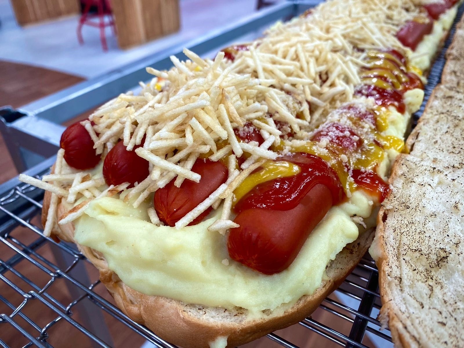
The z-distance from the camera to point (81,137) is 0.235 metres.
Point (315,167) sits 0.214 metres from the camera.
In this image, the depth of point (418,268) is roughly 0.204 metres.
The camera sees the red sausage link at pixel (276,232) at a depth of 0.188 metres.
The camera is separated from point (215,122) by 0.212 metres.
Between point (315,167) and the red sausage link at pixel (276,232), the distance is 0.040 metres.
